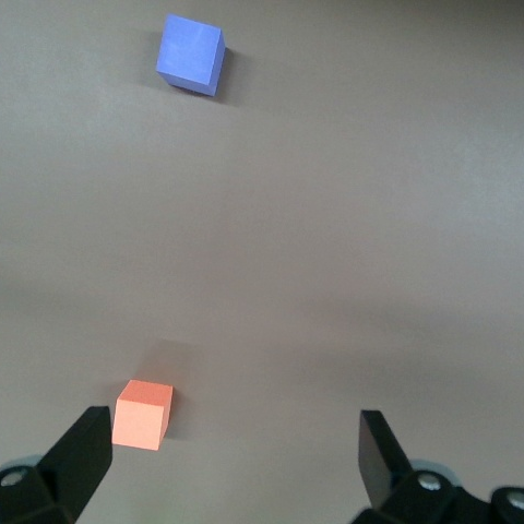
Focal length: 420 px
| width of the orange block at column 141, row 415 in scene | 0.07 m |
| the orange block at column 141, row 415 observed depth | 0.54 m |
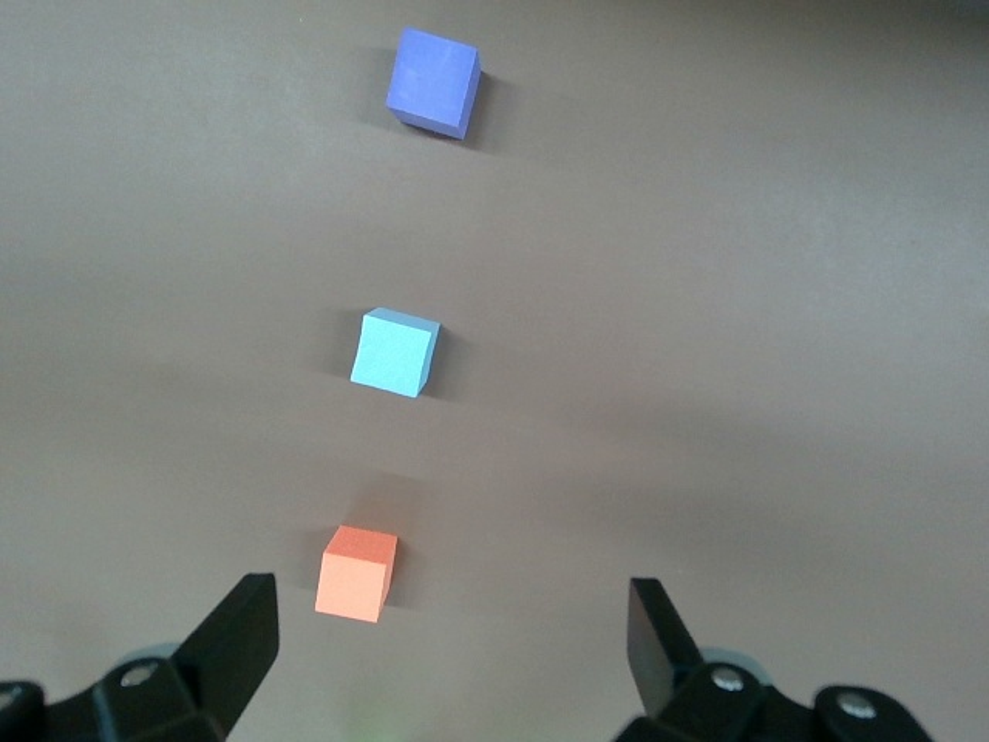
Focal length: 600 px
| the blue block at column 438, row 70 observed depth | 0.46 m |
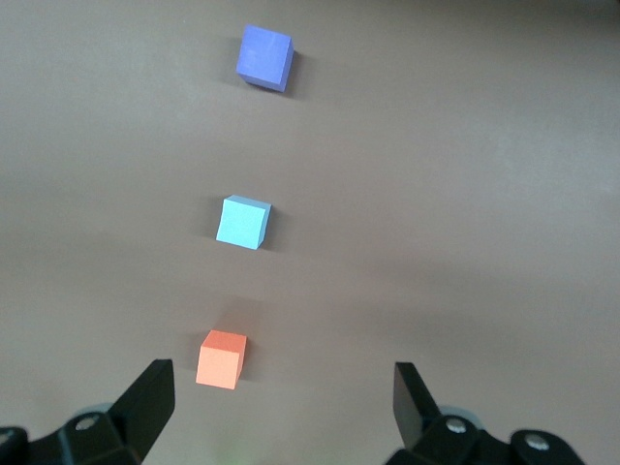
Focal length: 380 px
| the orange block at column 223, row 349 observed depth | 0.57 m |
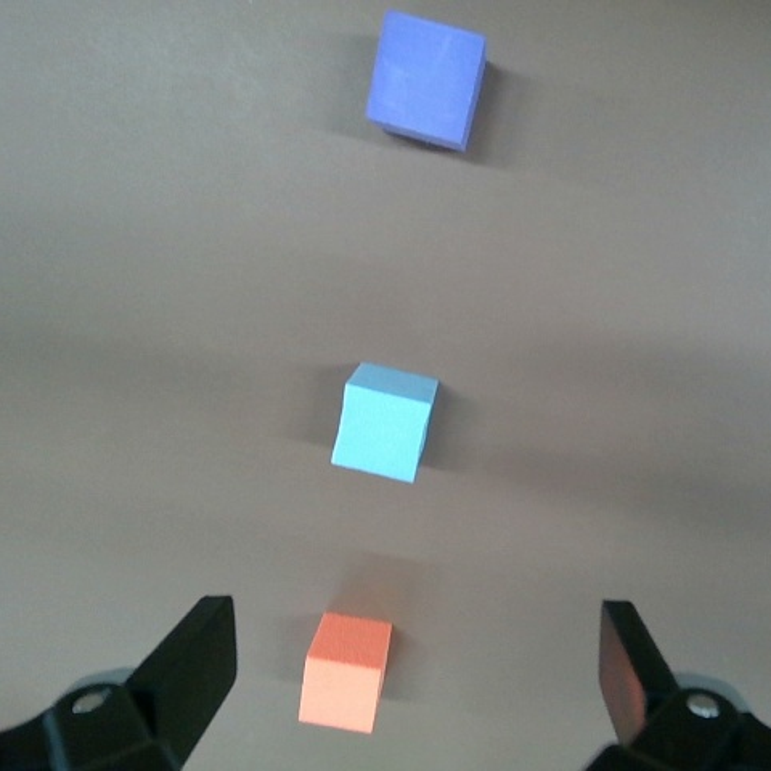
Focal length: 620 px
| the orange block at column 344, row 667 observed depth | 0.49 m |
